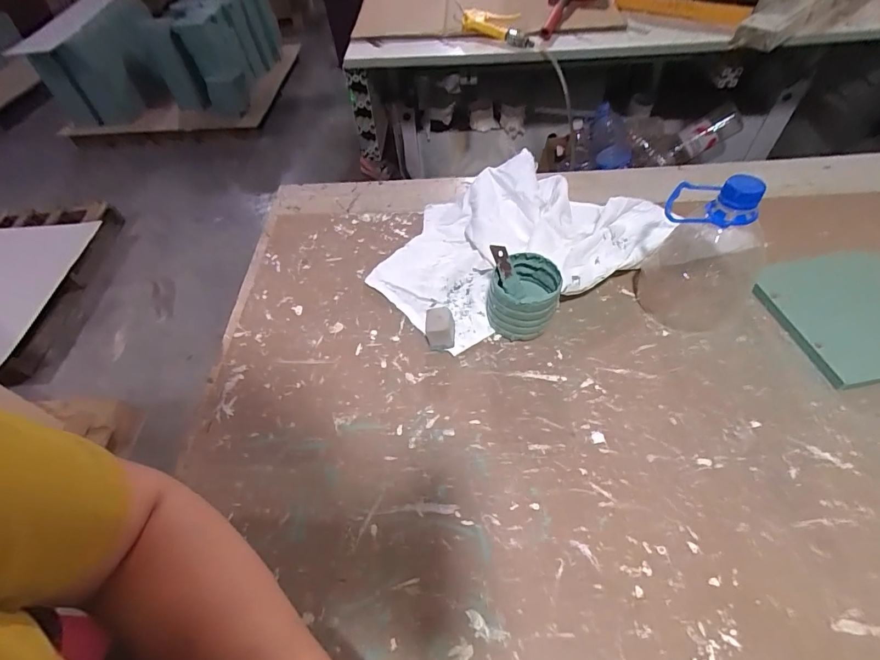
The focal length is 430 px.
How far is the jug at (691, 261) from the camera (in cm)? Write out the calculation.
Edge pixels: (741, 173), (675, 329)
Actual span ≈ 16.2 cm
Span in pixels = √((741 - 675)² + (329 - 173)²) = 169 px
Depth = focal length · actual span / span in pixels = 430 · 16.2 / 169 = 41.2 cm
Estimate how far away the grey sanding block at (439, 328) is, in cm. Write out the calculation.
Edge pixels: (439, 306), (439, 350)
Actual span ≈ 4.4 cm
Span in pixels = 350 - 306 = 44 px
Depth = focal length · actual span / span in pixels = 430 · 4.4 / 44 = 43.0 cm
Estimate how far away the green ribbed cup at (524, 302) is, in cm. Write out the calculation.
Edge pixels: (524, 252), (524, 341)
Actual span ≈ 8.7 cm
Span in pixels = 341 - 252 = 89 px
Depth = focal length · actual span / span in pixels = 430 · 8.7 / 89 = 42.0 cm
